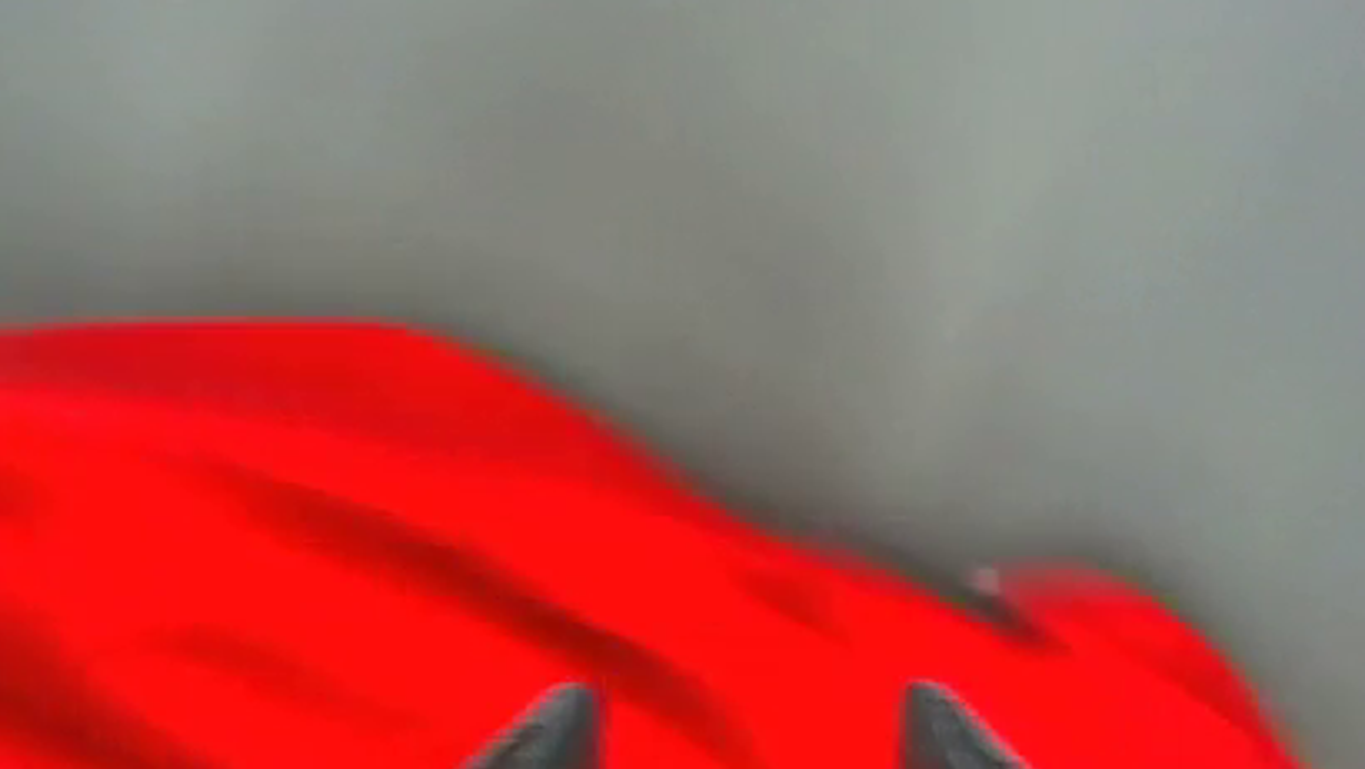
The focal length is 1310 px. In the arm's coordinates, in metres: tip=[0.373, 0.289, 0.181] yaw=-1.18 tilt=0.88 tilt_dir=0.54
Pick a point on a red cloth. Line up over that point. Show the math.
Red cloth: pixel (101, 617)
Where the gripper would land: (870, 610)
Error right in the picture: about -0.182 m
Error up in the picture: about -0.004 m
Picture right, in the arm's axes = (cos(yaw), sin(yaw)) = (cos(-1.18), sin(-1.18)) = (0.381, -0.925)
Picture up, in the arm's axes = (-sin(yaw), cos(yaw)) = (0.925, 0.381)
Move = error right * picture right + error up * picture up = -0.182 * (0.381, -0.925) + (-0.004) * (0.925, 0.381) = (-0.073, 0.167) m
Goal = tip + move = (0.373, 0.289) + (-0.073, 0.167) = (0.300, 0.456) m
Distance to move = sqrt((-0.073)^2 + 0.167^2) = 0.182 m
Lined up already (within 0.02 m)? 0.182 >= 0.02, so no
